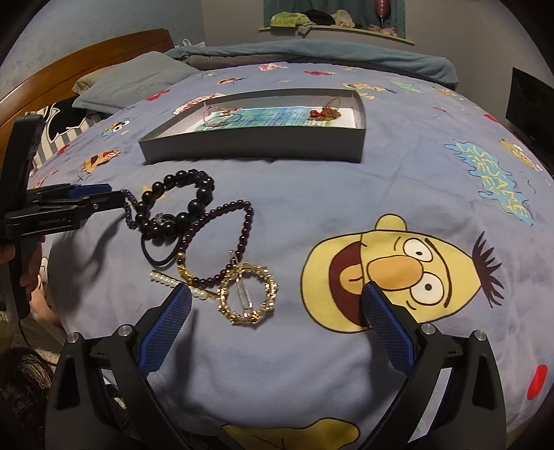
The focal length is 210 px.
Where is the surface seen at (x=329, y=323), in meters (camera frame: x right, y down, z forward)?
(0.032, 0.055, 0.110)

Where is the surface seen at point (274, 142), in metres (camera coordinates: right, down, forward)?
(0.001, -0.082, 0.196)

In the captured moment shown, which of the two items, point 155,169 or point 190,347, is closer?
point 190,347

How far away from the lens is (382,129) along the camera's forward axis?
0.24 metres

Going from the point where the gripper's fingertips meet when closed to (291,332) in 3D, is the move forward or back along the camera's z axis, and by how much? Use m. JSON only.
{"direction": "back", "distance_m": 0.018}

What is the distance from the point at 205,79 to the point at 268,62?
1.425 feet

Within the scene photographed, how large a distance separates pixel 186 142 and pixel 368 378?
27.4cm

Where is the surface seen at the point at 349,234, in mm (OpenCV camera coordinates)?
(51, 5, 137)

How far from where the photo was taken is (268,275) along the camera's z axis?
0.424 feet

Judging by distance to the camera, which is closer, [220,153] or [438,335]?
[438,335]

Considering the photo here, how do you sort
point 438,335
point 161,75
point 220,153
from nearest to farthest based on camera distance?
point 438,335 → point 220,153 → point 161,75

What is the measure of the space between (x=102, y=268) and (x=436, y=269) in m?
0.28

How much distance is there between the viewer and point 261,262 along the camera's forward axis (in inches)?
5.40

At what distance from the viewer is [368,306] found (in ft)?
0.33

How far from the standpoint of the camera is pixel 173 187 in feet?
0.67

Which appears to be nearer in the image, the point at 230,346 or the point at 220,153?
the point at 230,346

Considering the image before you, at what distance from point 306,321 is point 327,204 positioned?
0.08m

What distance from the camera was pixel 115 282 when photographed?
0.476 ft

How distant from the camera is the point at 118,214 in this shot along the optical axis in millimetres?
196

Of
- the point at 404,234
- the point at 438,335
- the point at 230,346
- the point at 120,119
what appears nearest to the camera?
the point at 438,335

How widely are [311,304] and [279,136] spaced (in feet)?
0.49

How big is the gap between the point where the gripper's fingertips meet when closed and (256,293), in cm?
1.3

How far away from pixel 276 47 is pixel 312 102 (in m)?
0.98

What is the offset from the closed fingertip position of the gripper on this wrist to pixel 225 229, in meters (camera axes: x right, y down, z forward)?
(-0.037, -0.035, 0.027)

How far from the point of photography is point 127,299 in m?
0.13

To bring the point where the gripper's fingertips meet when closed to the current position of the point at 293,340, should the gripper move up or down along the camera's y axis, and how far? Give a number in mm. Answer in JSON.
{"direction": "down", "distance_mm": 27}

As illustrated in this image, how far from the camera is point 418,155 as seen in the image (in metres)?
0.19
